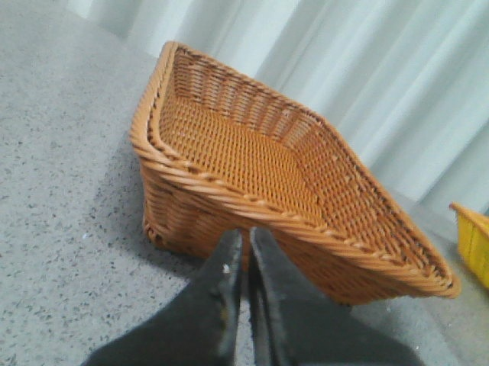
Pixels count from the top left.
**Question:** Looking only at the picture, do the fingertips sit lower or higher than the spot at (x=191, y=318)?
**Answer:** Higher

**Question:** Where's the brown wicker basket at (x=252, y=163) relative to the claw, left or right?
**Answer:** Right

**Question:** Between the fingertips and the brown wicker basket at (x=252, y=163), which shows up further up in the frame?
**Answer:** The brown wicker basket at (x=252, y=163)

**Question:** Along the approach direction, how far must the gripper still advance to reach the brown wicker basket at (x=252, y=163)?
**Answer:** 273 mm

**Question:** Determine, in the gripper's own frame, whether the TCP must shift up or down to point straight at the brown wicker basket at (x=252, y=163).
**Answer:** Down

